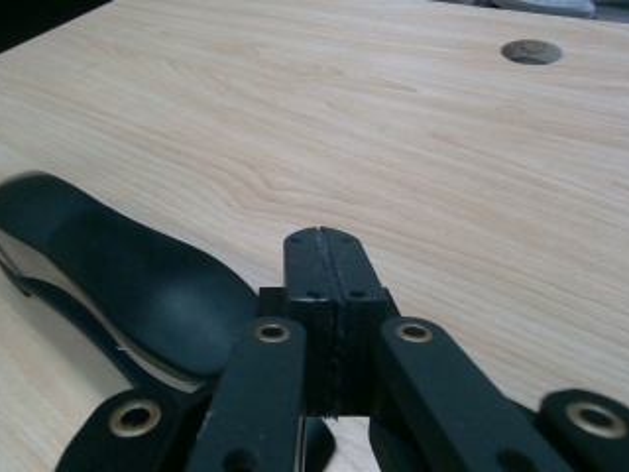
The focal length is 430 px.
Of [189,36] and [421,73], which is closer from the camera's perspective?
[421,73]

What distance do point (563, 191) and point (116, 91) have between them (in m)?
0.389

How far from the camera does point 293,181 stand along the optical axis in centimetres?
29.7

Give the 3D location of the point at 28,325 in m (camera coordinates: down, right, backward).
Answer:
(0.051, -0.161, -0.229)

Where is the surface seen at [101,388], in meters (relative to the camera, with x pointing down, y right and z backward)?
(0.075, -0.105, -0.202)

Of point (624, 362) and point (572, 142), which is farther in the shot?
point (572, 142)

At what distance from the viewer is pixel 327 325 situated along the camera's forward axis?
0.064 m

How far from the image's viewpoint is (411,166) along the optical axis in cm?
30.0

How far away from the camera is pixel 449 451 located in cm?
4.0

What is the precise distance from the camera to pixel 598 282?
228 mm

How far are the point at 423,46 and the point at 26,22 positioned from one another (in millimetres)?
533

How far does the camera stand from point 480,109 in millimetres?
340

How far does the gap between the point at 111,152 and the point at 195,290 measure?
27.1cm

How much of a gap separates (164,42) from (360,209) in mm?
351

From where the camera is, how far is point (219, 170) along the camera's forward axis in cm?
31.1

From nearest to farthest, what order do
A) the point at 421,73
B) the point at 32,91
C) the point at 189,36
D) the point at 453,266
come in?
the point at 453,266
the point at 421,73
the point at 32,91
the point at 189,36

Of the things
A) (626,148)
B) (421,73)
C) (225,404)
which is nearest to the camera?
(225,404)

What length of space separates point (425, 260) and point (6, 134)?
0.380 m

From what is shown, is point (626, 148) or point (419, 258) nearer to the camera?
point (419, 258)

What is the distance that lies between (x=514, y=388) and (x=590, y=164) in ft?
0.570

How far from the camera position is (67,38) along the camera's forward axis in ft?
1.676

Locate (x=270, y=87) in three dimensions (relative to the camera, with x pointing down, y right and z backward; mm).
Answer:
(-135, -41, -387)

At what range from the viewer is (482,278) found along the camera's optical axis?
0.768 ft
